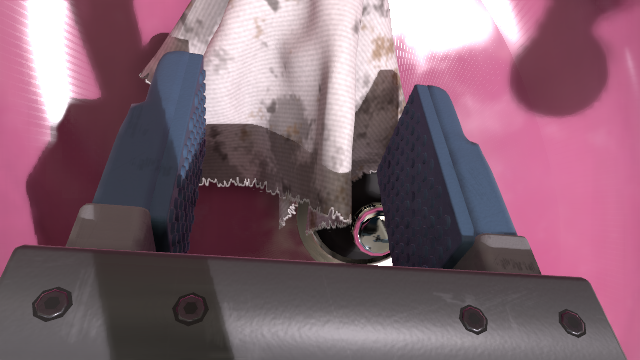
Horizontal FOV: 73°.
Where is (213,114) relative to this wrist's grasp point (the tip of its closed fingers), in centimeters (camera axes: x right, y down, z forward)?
(-2.8, -0.2, 0.4)

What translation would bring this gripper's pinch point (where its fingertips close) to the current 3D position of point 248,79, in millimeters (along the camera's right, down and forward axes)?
(-17, -13, 5)

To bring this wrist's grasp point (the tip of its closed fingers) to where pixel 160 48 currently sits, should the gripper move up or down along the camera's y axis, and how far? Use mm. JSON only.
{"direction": "up", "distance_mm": 24}

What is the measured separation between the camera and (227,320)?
61 millimetres

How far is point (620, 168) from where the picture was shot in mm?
175

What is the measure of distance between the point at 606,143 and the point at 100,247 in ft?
0.596

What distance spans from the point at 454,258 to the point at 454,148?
27 mm

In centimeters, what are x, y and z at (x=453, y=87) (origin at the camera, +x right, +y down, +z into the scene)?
(5.0, -3.5, 16.2)

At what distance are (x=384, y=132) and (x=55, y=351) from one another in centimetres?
11.7

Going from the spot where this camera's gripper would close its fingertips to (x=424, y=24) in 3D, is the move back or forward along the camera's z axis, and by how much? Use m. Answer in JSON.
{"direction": "forward", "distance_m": 0.023}

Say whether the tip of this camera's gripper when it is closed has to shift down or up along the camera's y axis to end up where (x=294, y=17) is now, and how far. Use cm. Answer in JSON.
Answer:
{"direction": "up", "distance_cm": 2.9}

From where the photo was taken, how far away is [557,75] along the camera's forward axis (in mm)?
162

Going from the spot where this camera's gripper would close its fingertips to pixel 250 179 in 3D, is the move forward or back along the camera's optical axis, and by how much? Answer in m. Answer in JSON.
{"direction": "forward", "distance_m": 0.021}

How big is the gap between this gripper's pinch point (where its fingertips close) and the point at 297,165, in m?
0.014

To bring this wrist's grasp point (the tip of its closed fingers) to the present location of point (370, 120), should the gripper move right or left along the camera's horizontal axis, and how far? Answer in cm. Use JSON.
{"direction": "right", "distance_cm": 2.2}

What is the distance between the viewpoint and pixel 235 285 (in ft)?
0.211

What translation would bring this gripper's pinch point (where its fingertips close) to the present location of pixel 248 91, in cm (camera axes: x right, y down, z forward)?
(-1.7, -1.0, 0.7)

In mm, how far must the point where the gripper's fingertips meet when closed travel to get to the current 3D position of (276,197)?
46

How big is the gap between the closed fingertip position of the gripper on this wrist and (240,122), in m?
0.024

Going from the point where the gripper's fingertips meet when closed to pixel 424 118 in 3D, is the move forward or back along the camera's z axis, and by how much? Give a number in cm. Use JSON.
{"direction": "back", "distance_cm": 1.8}
